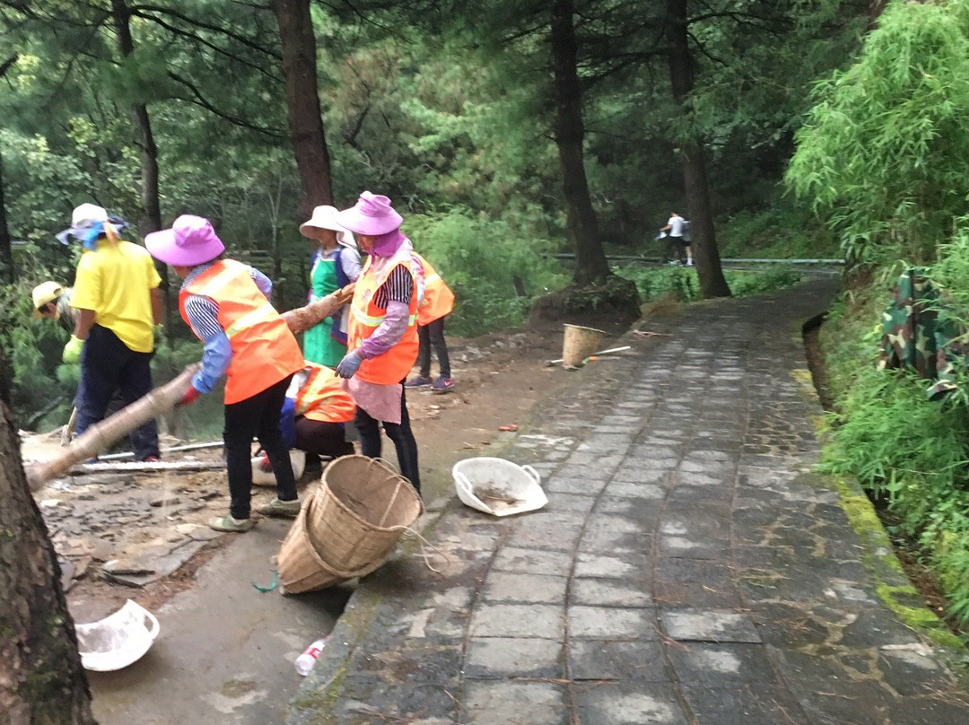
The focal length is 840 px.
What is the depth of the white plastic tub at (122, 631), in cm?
329.1
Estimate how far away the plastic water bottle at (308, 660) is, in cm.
334.5
